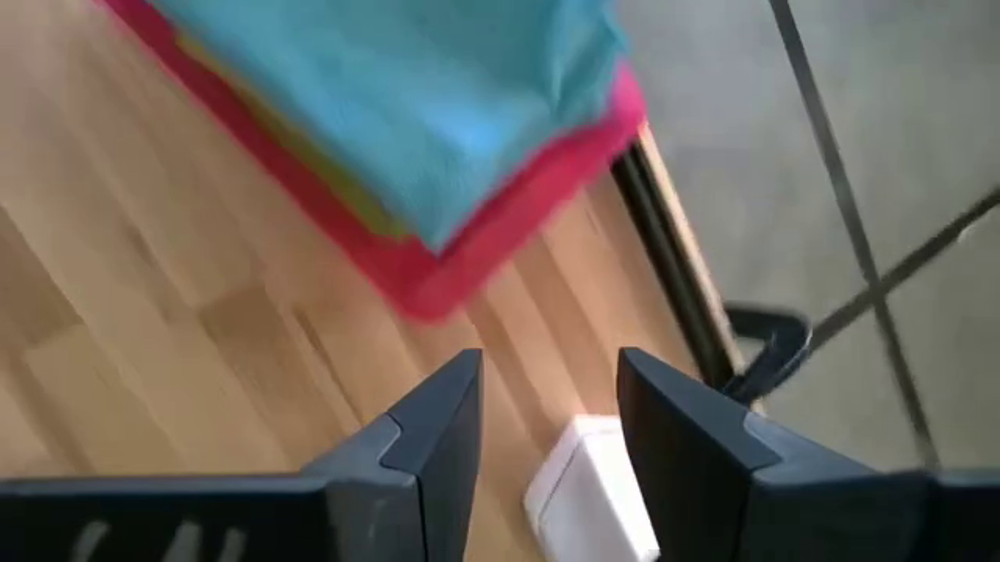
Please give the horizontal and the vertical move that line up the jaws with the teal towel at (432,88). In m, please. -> left 0.044, up 0.058
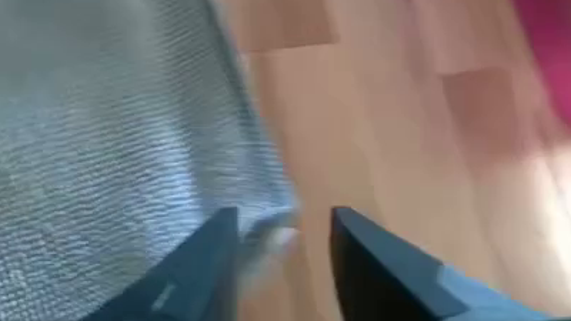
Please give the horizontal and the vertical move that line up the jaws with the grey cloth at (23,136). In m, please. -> left 0.078, up 0.009
